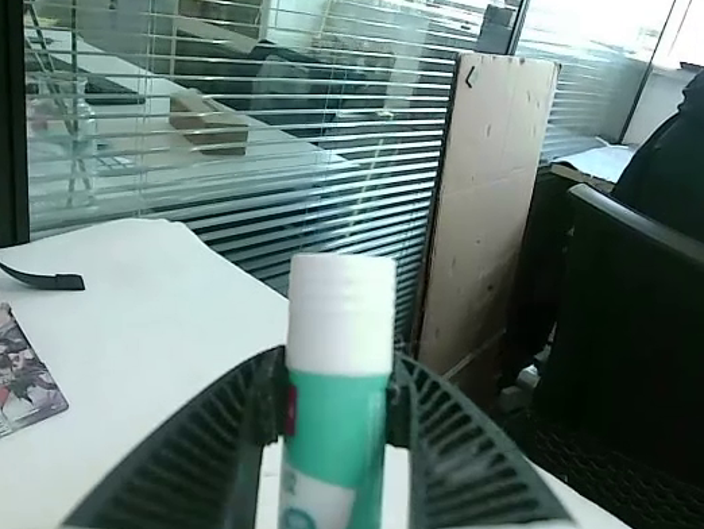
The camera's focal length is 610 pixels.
**Question:** Distance of the spot at pixel x=185, y=454 from the lens?
**Answer:** 4.1 inches

**Question:** Judge whether the spot at pixel x=604, y=105 lies more than 100 inches away from the camera.
**Answer:** no

**Question:** Please report the distance between the lens and the spot at pixel x=240, y=284.
**Answer:** 25.4 inches

**Question:** how far away is the spot at pixel x=509, y=338 from the camera in this shot
**Answer:** 63.8 inches

